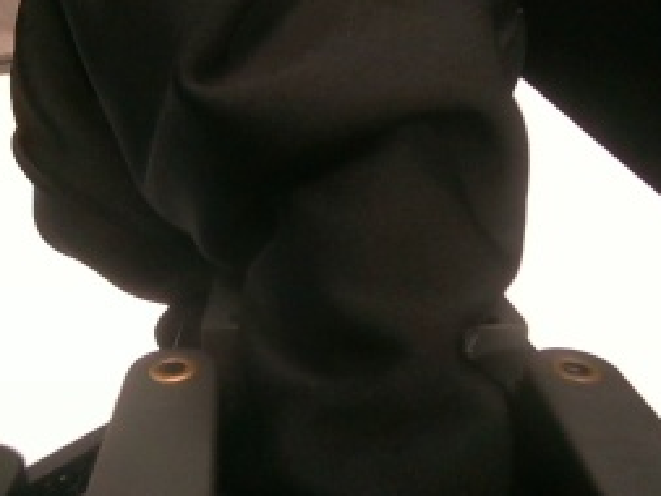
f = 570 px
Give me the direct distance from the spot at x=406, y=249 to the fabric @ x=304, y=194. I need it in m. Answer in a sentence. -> That's roughly 0.014 metres.
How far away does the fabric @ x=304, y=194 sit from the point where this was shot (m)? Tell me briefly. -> Approximately 0.070 metres.
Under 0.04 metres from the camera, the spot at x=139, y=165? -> no
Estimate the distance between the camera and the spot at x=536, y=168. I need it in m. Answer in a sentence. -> I'd estimate 0.505 metres.
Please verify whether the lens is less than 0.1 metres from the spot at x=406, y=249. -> yes
